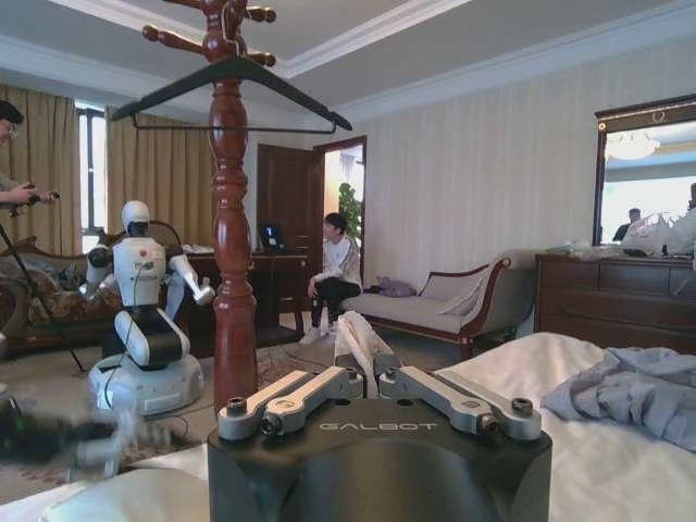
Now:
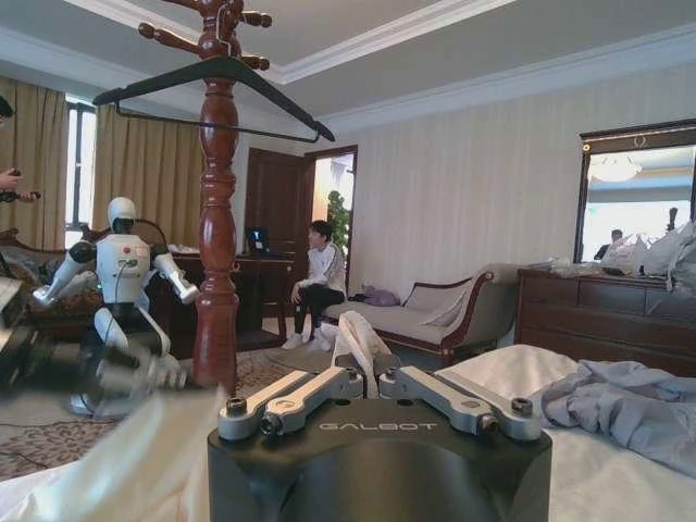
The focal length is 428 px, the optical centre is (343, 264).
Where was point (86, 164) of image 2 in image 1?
[98, 169]
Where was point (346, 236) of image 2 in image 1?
[359, 228]
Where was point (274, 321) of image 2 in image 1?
[291, 316]
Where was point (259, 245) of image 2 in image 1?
[272, 241]
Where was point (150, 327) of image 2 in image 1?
[169, 329]
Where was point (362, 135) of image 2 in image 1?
[371, 125]
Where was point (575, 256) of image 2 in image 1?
[594, 238]
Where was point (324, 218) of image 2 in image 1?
[336, 210]
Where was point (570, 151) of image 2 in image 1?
[585, 131]
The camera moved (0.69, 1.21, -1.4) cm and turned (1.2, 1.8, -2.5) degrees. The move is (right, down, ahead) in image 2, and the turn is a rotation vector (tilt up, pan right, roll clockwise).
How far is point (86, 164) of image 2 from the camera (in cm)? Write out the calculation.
Match in image 1: (98, 169)
Lens distortion: small
Without the rotation = (98, 169) rotated by (-1.2, -1.8, 2.5) degrees = (85, 166)
Parallax in y = 166 - 164 = 2 px, too small to triangulate
Depth by eye ≈ 446.8 cm
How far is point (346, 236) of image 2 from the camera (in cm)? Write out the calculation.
Match in image 1: (359, 228)
Lens distortion: small
Without the rotation = (359, 228) rotated by (-1.2, -1.8, 2.5) degrees = (347, 237)
Parallax in x = 347 - 346 = 1 px, too small to triangulate
Depth by eye ≈ 504.2 cm
